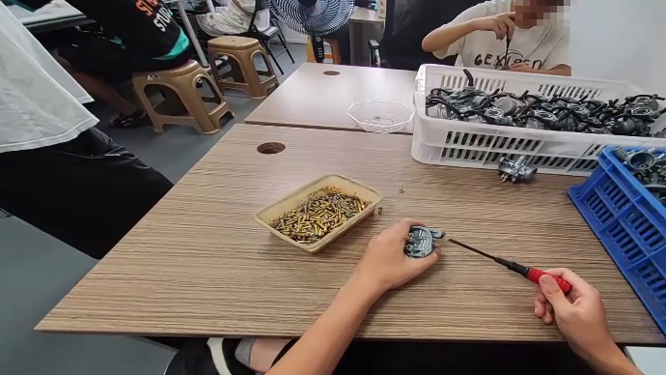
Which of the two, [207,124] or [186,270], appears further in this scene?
[207,124]

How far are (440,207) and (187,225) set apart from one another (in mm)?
427

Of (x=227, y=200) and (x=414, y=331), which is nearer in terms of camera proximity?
(x=414, y=331)

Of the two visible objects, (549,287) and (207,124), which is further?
(207,124)

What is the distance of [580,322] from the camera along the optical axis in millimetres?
280

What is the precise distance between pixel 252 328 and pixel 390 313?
0.549 ft

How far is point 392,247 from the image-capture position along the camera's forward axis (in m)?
0.40

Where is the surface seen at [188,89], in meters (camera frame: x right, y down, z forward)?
(-0.807, -0.748, 2.111)

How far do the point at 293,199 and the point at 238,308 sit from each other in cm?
22.2

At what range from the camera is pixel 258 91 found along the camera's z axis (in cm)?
261.6

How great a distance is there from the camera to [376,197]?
505 millimetres

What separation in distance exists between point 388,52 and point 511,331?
77.25 inches

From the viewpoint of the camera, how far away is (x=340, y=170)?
725 mm

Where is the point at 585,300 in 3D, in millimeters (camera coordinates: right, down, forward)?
(294, 176, 295)

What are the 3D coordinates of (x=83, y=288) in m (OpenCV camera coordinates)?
(-0.310, 0.174, 0.473)

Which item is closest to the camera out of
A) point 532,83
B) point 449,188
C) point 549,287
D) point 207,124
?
point 549,287

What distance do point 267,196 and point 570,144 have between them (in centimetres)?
60.6

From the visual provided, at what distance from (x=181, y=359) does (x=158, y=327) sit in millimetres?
144

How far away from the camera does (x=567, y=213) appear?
0.51 metres

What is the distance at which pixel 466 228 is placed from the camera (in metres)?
0.46

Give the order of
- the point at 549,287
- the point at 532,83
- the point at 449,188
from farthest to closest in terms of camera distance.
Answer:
1. the point at 532,83
2. the point at 449,188
3. the point at 549,287

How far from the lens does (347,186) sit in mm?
557

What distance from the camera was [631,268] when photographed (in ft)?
1.21
